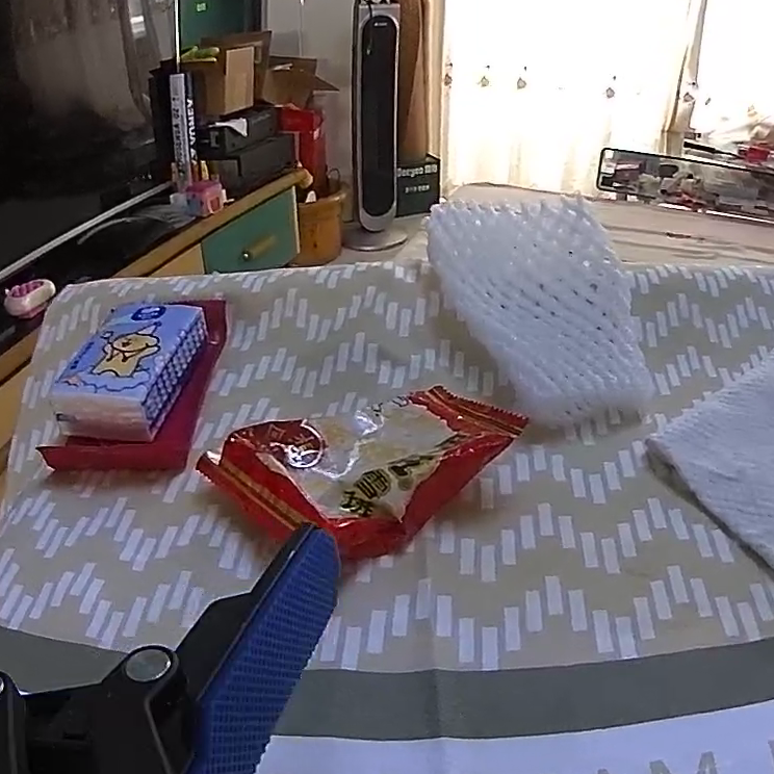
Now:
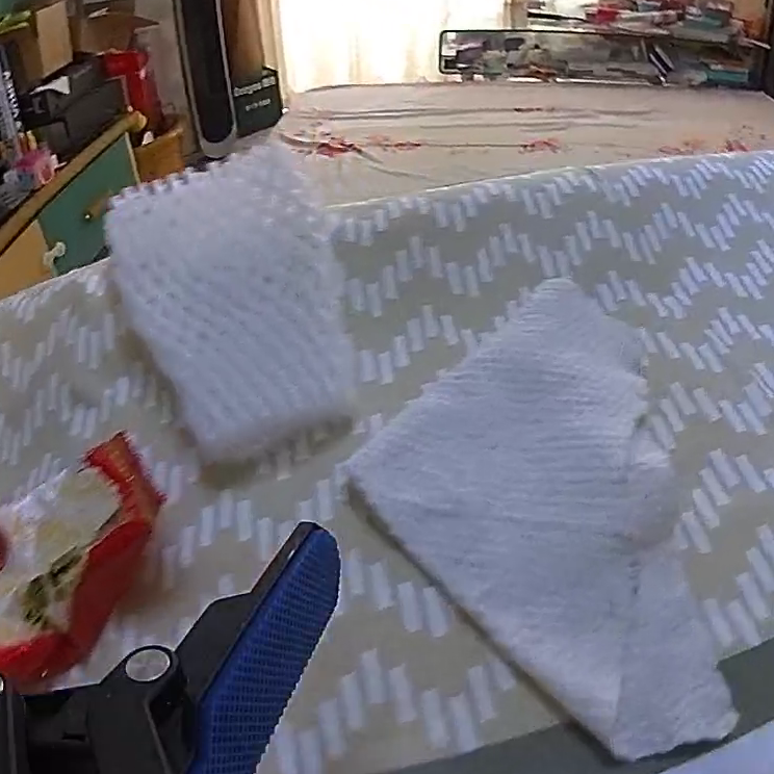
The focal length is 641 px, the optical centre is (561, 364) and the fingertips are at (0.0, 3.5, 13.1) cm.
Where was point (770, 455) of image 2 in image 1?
out of view
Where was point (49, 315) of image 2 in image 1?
[353, 288]
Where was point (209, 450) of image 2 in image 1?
[538, 407]
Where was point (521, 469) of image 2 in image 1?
out of view
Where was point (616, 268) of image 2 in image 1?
out of view
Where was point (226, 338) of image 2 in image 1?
[544, 331]
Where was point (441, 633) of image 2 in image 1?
[728, 560]
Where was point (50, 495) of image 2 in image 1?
[369, 419]
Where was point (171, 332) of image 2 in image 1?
[495, 317]
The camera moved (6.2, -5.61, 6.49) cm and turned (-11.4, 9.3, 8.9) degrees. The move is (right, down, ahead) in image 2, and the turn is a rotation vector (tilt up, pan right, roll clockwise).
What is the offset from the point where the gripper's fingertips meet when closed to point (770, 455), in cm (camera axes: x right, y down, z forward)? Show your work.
Match in image 1: out of view, so can't triangulate
Depth by eye ≈ 21.6 cm
Right of the camera ≈ 7.3 cm
Down from the camera ≈ 3.2 cm
From the fingertips = (right, down, depth) - fingertips = (7.3, 3.2, 21.6) - (0.0, 3.5, 13.1) = (7.3, -0.3, 8.5) cm
Between the fingers? no
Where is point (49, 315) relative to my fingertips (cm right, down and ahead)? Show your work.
Match in image 1: (353, 288)
Lens distortion: too large to triangulate
Depth by eye ≈ 21.4 cm
Right of the camera ≈ -22.5 cm
Down from the camera ≈ -2.1 cm
From the fingertips = (right, down, depth) - fingertips = (-22.5, -2.1, 21.4) - (0.0, 3.5, 13.1) = (-22.5, -5.6, 8.3) cm
Between the fingers? no
